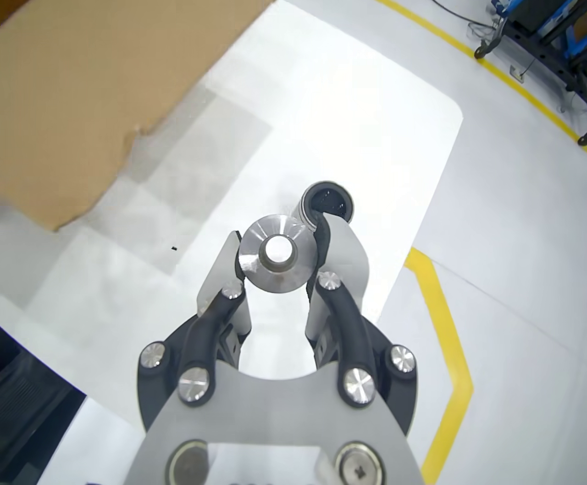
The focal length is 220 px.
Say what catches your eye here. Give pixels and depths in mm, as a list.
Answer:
- dark cylinder (328, 204): 209 mm

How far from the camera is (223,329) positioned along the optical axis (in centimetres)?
7.9

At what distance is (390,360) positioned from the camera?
68 millimetres

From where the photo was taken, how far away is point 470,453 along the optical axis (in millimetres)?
793

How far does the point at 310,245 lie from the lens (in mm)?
106

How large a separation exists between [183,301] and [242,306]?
18.7 centimetres

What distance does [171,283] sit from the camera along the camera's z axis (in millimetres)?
244

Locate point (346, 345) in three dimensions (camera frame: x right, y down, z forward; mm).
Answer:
(20, 34, 68)

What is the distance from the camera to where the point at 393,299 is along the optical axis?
2.918 ft

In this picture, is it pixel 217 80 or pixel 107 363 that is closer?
pixel 107 363

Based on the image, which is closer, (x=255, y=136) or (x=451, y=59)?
(x=255, y=136)

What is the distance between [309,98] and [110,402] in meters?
0.43

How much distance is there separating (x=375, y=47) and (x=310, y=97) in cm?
132.7

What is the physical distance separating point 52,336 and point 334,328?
31.2cm

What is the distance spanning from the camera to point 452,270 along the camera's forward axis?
3.102ft

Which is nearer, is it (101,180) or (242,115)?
(101,180)

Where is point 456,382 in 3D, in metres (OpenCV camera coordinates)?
(0.728, 0.613, 0.849)

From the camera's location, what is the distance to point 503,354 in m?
0.89
